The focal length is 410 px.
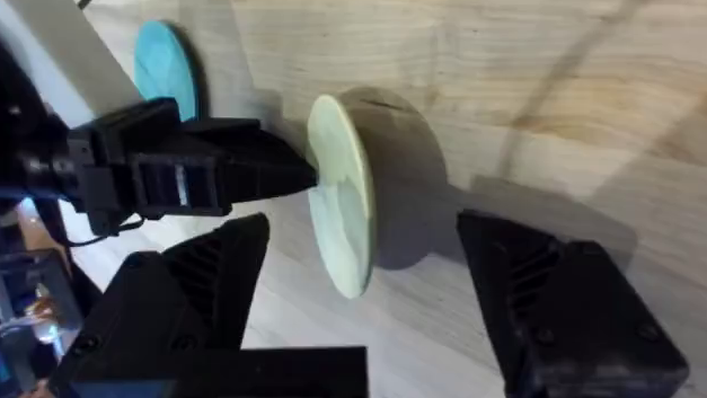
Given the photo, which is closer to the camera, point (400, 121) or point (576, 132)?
point (576, 132)

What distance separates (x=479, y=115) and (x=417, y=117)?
35 mm

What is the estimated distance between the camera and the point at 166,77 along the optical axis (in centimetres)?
38.3

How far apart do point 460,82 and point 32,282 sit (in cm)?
207.7

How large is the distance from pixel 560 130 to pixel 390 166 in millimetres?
94

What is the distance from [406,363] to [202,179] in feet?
0.575

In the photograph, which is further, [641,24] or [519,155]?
[519,155]

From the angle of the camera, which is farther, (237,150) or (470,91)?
(237,150)

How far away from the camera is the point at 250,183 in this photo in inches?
9.73

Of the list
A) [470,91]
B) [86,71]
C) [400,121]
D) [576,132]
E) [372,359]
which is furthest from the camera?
[372,359]

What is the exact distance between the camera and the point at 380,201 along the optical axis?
0.823 feet

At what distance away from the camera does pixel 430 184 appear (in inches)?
8.78

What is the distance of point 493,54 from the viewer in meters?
0.181

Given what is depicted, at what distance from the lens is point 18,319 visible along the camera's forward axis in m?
1.700

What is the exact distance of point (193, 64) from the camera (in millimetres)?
353

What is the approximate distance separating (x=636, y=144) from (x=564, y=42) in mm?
49

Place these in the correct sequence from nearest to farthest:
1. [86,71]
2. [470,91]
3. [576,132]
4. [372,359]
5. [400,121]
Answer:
[576,132], [470,91], [400,121], [86,71], [372,359]

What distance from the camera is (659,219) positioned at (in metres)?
0.156

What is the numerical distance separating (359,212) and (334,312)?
138mm

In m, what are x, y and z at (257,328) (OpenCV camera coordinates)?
(-0.093, 0.127, 0.406)

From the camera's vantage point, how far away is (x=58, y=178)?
257mm

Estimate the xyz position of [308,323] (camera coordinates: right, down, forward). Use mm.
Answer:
(-37, 102, 342)

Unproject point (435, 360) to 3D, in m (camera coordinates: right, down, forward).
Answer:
(0.051, 0.100, 0.256)
